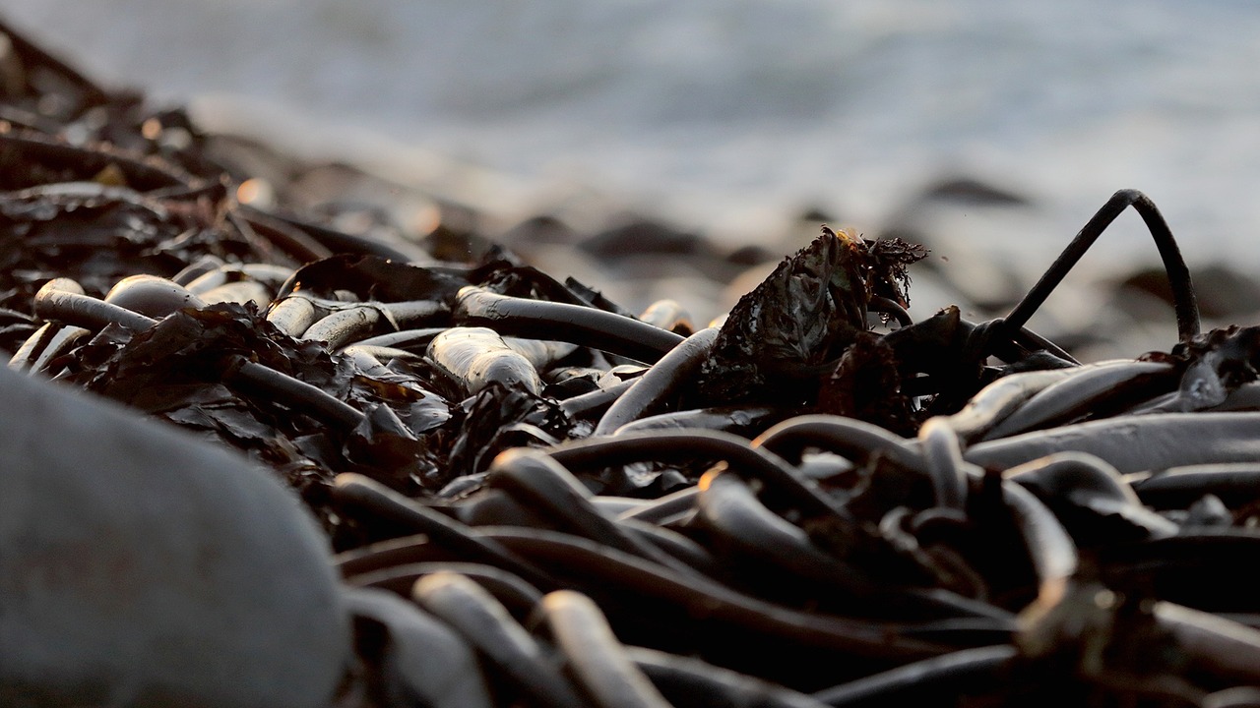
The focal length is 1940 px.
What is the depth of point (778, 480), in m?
0.93
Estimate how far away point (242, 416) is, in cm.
117.5
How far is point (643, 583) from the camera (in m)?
0.89
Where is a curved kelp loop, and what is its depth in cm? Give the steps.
Location: (729, 599)
Edge pixels: (476, 531), (1002, 640)
Span in pixels = √((1002 - 476)² + (640 - 531)²) = 537 px
Real span ≈ 24.3 cm
Distance from the camera = focal length · real span / span in pixels = 1940 · 24.3 / 537 = 87.8 cm
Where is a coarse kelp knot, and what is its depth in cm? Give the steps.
Location: (804, 317)
Edge pixels: (703, 397), (903, 241)
Span in pixels = √((903 - 703)² + (397 - 241)²) = 254 px
Real span ≈ 15.5 cm
Distance from the camera = focal length · real span / span in pixels = 1940 · 15.5 / 254 = 118.4 cm
